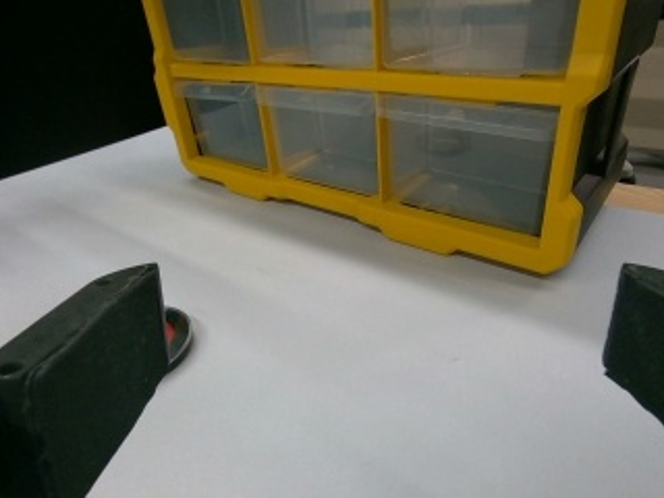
- Report the depth difference of the surface at <100, 111> with respect to the surface at <380, 21>. (in inches)
- Looks like 49.6 inches.
- For this image, determine the depth of the surface at <434, 353>. (in inches)
- Roughly 9.0 inches from the viewpoint.
- What's the distance to the surface at <30, 314> from the camera position (inches)?
- I'd estimate 11.9 inches.
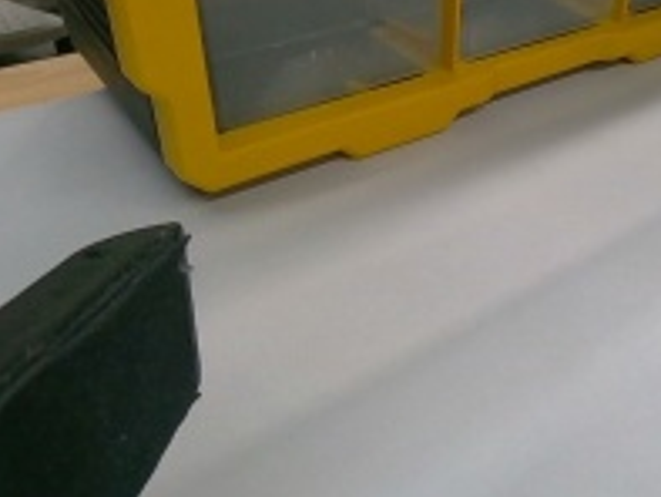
- Report the depth difference of the surface at <209, 119> with respect to the surface at <431, 421>. (in inches)
- Looks like 2.4 inches.
- For this image, determine the depth of the surface at <458, 196>. (in inches)
- Roughly 11.6 inches from the viewpoint.
- What's the distance to the surface at <307, 28> from the camera position (inches)?
- I'd estimate 11.3 inches.
